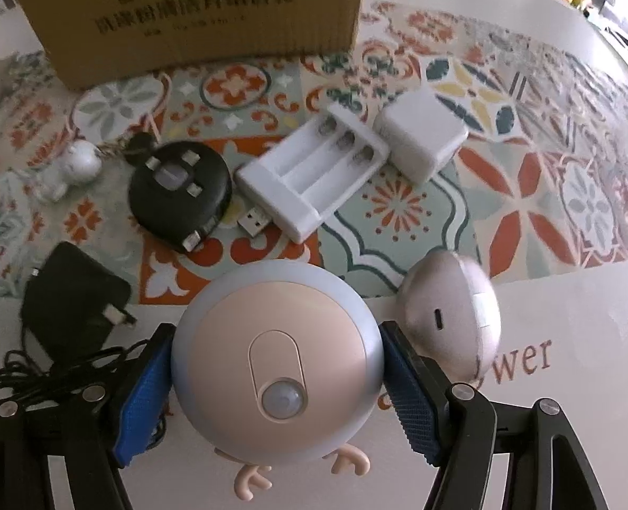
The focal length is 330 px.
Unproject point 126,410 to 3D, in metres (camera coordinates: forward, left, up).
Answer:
(0.064, 0.045, -0.039)

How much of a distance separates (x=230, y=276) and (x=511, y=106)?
262 millimetres

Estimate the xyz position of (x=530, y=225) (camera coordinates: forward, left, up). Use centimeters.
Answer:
(17.9, -14.3, 1.7)

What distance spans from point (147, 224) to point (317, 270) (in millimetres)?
87

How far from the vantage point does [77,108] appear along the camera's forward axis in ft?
0.612

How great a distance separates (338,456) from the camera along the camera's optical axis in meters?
0.121

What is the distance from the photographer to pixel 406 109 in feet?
0.535

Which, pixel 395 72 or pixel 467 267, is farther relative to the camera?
pixel 395 72

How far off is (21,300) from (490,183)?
30.5cm

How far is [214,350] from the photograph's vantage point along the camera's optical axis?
0.291 ft

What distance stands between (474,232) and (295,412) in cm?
14.3

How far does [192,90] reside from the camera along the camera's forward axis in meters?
0.195

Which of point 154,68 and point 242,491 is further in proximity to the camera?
point 154,68

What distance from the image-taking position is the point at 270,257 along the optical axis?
0.526 ft

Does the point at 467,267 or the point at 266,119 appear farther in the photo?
the point at 266,119

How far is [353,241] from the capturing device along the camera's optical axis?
0.166m

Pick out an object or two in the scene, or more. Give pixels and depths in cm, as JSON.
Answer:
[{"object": "black round gadget", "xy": [179, 195], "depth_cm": 13.9}, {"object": "white battery charger", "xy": [314, 174], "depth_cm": 16.8}, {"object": "white figurine keychain", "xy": [74, 169], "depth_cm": 14.4}, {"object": "white cube plug", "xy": [420, 137], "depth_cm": 15.7}, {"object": "black power adapter", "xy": [76, 306], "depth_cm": 11.6}]

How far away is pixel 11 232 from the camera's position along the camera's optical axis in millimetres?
150
